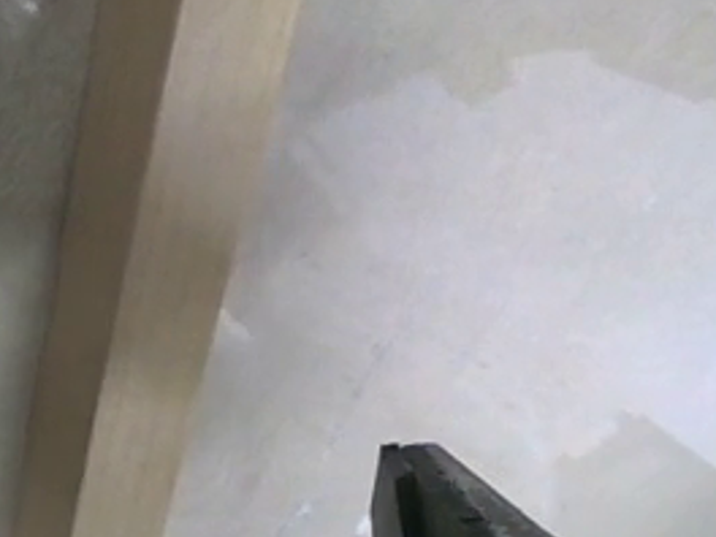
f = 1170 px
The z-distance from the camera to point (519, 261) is 207 millimetres.
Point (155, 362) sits 148 millimetres from the camera.
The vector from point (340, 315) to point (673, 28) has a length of 72 millimetres.
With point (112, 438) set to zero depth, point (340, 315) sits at 33 millimetres.
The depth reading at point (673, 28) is 195 millimetres.
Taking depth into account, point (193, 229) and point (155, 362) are 20 millimetres apart.
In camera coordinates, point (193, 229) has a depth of 139 millimetres.
